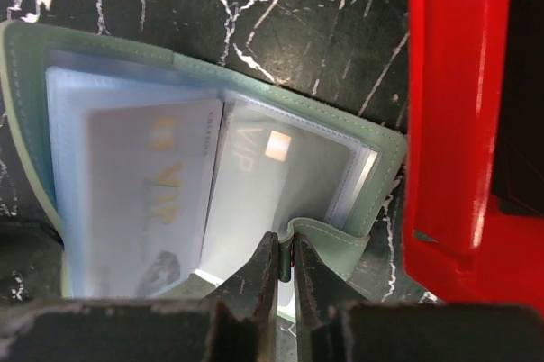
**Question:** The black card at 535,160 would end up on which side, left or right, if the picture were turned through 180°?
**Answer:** left

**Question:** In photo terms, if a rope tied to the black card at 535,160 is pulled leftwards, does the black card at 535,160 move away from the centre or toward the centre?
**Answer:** toward the centre

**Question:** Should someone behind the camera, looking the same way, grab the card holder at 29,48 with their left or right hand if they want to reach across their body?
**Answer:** right

